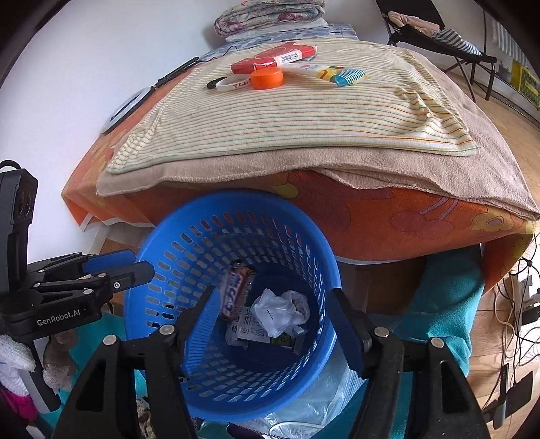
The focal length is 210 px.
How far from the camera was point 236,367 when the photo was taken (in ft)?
0.984

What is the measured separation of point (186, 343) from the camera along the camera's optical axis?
68 mm

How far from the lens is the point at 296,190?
19.0 centimetres

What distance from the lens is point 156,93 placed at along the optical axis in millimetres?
511

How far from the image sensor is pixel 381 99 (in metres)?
0.175

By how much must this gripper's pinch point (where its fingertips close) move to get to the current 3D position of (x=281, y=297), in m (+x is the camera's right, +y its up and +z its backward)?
(0.017, -0.077, -0.232)

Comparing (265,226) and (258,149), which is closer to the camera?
(258,149)

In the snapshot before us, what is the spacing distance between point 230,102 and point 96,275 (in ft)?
0.833

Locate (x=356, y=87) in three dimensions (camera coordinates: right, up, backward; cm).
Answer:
(10.6, 18.4, -19.6)

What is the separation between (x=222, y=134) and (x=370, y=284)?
36.6cm

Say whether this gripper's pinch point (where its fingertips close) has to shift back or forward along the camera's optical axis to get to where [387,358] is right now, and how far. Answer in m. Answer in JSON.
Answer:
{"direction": "back", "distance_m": 0.074}

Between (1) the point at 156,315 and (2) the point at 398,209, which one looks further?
(1) the point at 156,315

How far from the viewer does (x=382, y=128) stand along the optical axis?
15.7cm

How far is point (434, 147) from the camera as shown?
5.16 inches

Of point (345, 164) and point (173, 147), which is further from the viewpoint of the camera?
point (173, 147)

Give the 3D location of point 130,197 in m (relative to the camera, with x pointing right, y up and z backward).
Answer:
(-0.245, 0.065, -0.294)

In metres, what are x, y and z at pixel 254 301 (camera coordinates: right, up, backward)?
(-0.031, -0.122, -0.367)

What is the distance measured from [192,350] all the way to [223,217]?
0.215 m

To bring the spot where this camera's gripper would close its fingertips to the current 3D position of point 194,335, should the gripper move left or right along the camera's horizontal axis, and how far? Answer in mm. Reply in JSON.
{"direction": "left", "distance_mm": 34}

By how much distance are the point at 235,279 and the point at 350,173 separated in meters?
0.298

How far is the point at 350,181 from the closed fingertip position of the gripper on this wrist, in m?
0.099

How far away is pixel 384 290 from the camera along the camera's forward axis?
1.183 ft

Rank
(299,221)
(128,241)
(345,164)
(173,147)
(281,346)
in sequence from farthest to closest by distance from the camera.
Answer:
(128,241)
(281,346)
(173,147)
(299,221)
(345,164)

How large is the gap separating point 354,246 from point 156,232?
25.5 centimetres

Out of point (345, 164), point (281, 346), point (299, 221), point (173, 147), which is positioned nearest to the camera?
point (345, 164)

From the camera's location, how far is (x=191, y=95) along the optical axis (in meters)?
0.307

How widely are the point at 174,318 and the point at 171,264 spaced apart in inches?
3.26
